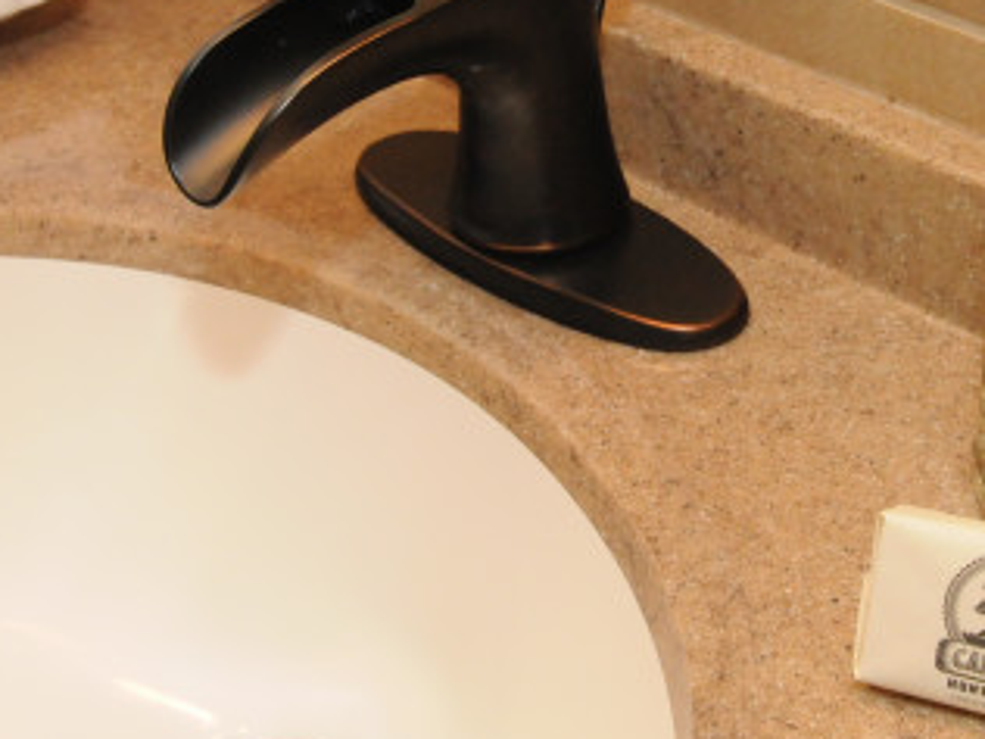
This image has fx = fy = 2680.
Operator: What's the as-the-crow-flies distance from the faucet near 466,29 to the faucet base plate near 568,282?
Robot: 3 inches.
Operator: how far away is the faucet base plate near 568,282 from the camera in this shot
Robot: 27 inches.
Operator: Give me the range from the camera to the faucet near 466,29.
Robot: 26 inches.
